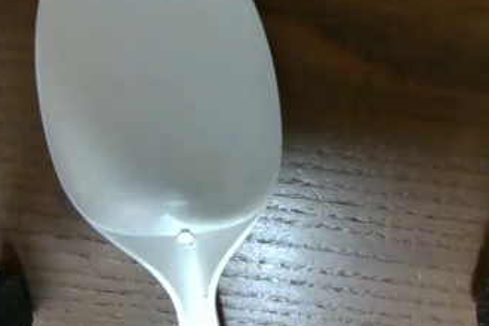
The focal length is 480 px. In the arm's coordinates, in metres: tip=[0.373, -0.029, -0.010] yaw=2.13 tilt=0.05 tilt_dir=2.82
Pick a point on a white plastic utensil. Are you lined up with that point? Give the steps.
White plastic utensil: at (159, 98)
Where the gripper would land: (241, 296)
Error right in the image ≈ -0.013 m
Error up in the image ≈ 0.043 m
Image right, in the arm's axes = (cos(yaw), sin(yaw)) = (cos(2.13), sin(2.13)) = (-0.531, 0.848)
Image up, in the arm's axes = (-sin(yaw), cos(yaw)) = (-0.848, -0.531)
Move = error right × image right + error up × image up = -0.013 × (-0.531, 0.848) + 0.043 × (-0.848, -0.531) = (-0.030, -0.034) m
Target = tip + move = (0.373, -0.029) + (-0.030, -0.034) = (0.343, -0.063) m
Distance to move = √((-0.030)² + (-0.034)²) = 0.045 m
Lined up (within 0.02 m)? 0.045 ≥ 0.02, so no
